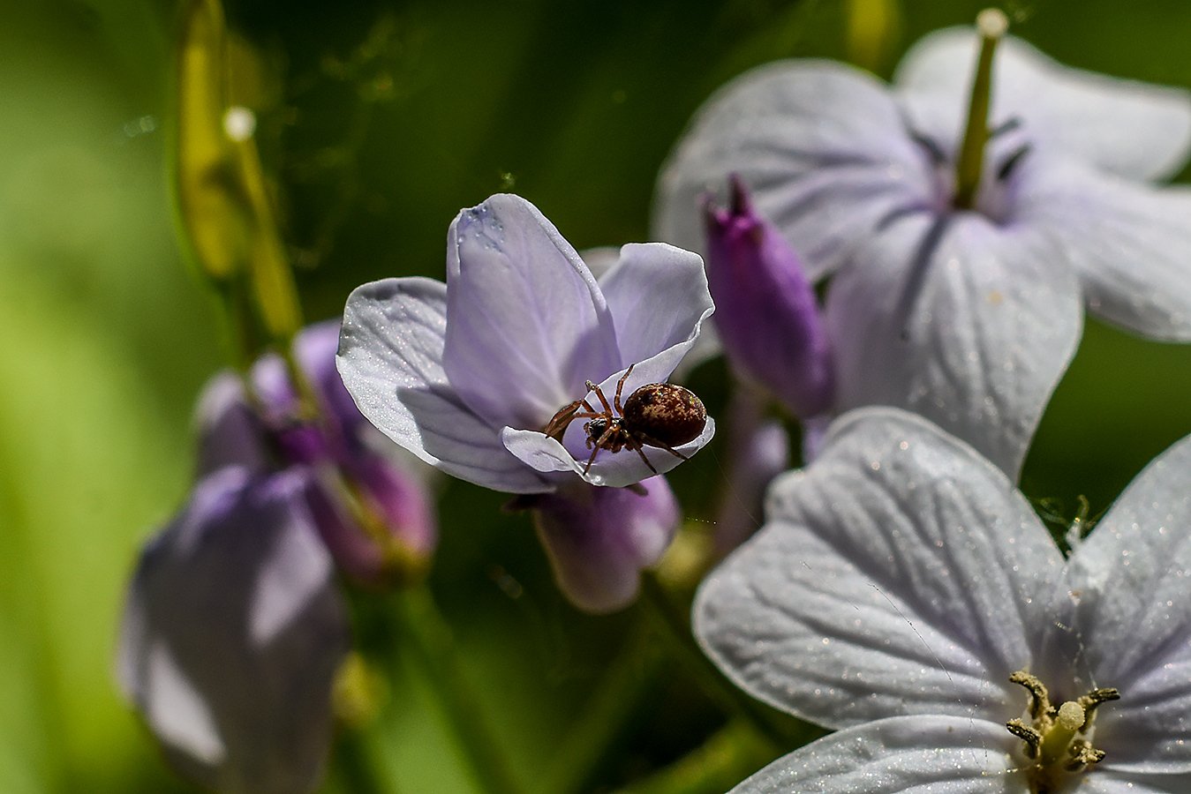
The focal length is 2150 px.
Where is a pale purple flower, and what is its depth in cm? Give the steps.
Position in the image: (521, 348)
Opposite edges: (345, 377), (710, 312)
Span in the image = sqrt((710 - 345)^2 + (377 - 312)^2) = 371 px
Actual span ≈ 1.5 cm
Depth = focal length * actual span / span in the image = 2150 * 1.5 / 371 = 8.7 cm
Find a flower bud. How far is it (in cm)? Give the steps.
Position in the image: (766, 307)
Opposite edges: (733, 179), (811, 415)
Span in the image = sqrt((811 - 733)^2 + (415 - 179)^2) = 249 px
Actual span ≈ 1.2 cm
Depth = focal length * actual span / span in the image = 2150 * 1.2 / 249 = 10.4 cm
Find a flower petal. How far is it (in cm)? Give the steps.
Position in the image: (884, 580)
Opposite edges: (705, 647), (1041, 527)
Span in the image = sqrt((1041 - 705)^2 + (647 - 527)^2) = 357 px
Actual span ≈ 1.5 cm
Depth = focal length * actual span / span in the image = 2150 * 1.5 / 357 = 9.0 cm
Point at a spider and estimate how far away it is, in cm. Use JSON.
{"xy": [635, 419], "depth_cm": 8.5}
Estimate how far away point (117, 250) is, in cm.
14.1
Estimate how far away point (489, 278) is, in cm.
8.6
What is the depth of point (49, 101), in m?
0.145
